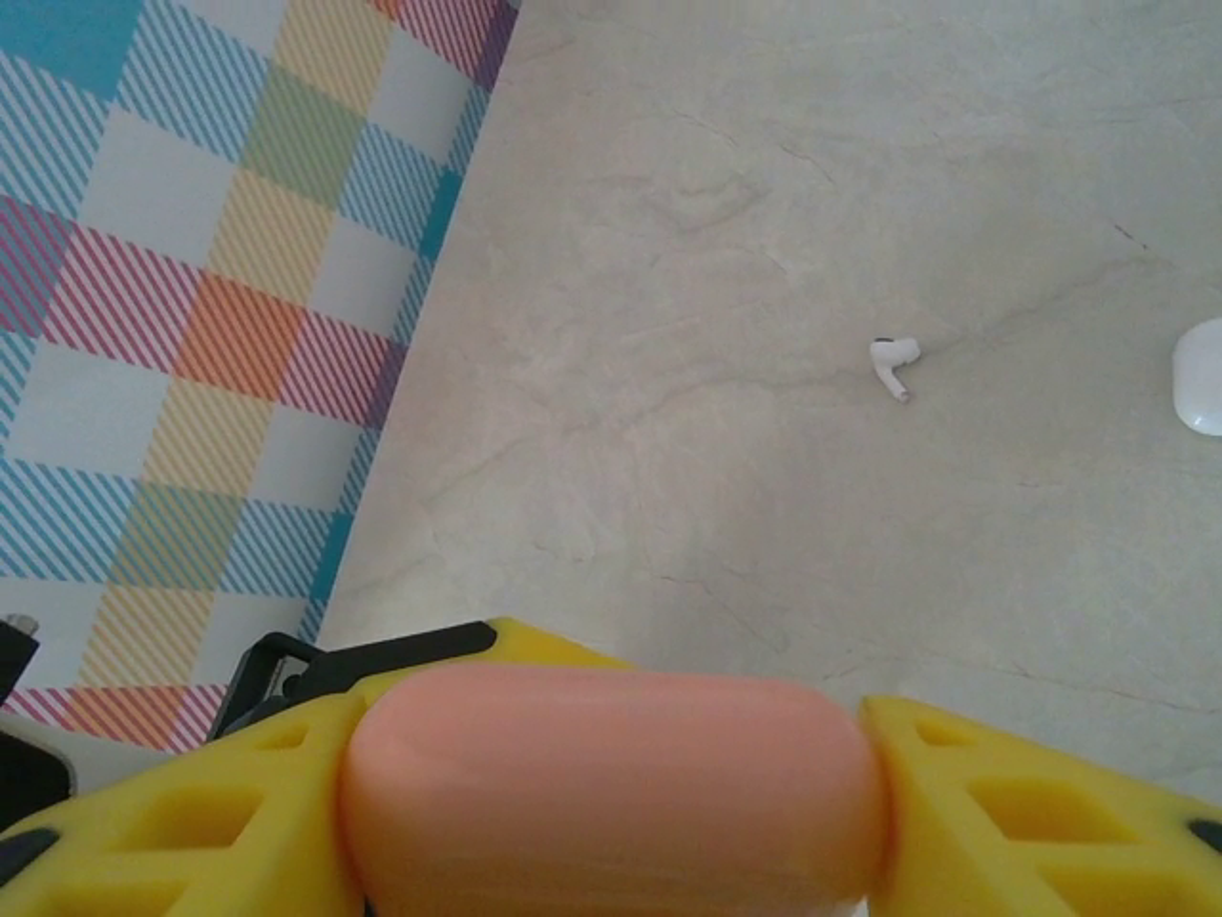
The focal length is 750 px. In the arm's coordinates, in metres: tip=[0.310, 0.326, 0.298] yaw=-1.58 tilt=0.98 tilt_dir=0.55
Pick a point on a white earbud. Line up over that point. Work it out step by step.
White earbud: at (892, 363)
Going straight down, the gripper lands at: (1053, 715)
Offset right in the picture: about -0.039 m
Offset up in the picture: about 0.165 m
Picture right, in the arm's axes = (cos(yaw), sin(yaw)) = (cos(-1.58), sin(-1.58)) = (-0.009, -1.000)
Picture up, in the arm's axes = (-sin(yaw), cos(yaw)) = (1.000, -0.009)
Move = offset right * picture right + offset up * picture up = -0.039 * (-0.009, -1.000) + 0.165 * (1.000, -0.009) = (0.165, 0.038) m
New position = tip + move = (0.310, 0.326) + (0.165, 0.038) = (0.475, 0.364) m
Distance to move = sqrt(0.165^2 + 0.038^2) = 0.169 m
Lined up to begin with (within 0.02 m)? 0.169 >= 0.02, so no
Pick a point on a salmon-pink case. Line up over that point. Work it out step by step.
Salmon-pink case: at (611, 812)
Going straight down, the gripper lands at: (1053, 715)
Offset right in the picture: about 0.016 m (measured in the arm's xy plane; from this camera angle, the point appears left of the landing spot)
Offset up in the picture: about -0.005 m
Picture right, in the arm's axes = (cos(yaw), sin(yaw)) = (cos(-1.58), sin(-1.58)) = (-0.009, -1.000)
Picture up, in the arm's axes = (-sin(yaw), cos(yaw)) = (1.000, -0.009)
Move = offset right * picture right + offset up * picture up = 0.016 * (-0.009, -1.000) + (-0.005) * (1.000, -0.009) = (-0.005, -0.016) m
New position = tip + move = (0.310, 0.326) + (-0.005, -0.016) = (0.305, 0.310) m
Distance to move = sqrt((-0.005)^2 + (-0.016)^2) = 0.017 m
Lined up to begin with (within 0.02 m)? 0.017 < 0.02, so yes
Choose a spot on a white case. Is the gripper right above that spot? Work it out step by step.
White case: at (1201, 375)
Going straight down, the gripper lands at: (1053, 715)
Offset right in the picture: about 0.075 m
Offset up in the picture: about 0.120 m
Picture right, in the arm's axes = (cos(yaw), sin(yaw)) = (cos(-1.58), sin(-1.58)) = (-0.009, -1.000)
Picture up, in the arm's axes = (-sin(yaw), cos(yaw)) = (1.000, -0.009)
Move = offset right * picture right + offset up * picture up = 0.075 * (-0.009, -1.000) + 0.120 * (1.000, -0.009) = (0.119, -0.076) m
New position = tip + move = (0.310, 0.326) + (0.119, -0.076) = (0.429, 0.250) m
Distance to move = sqrt(0.119^2 + (-0.076)^2) = 0.141 m
Lined up (within 0.02 m)? 0.141 >= 0.02, so no
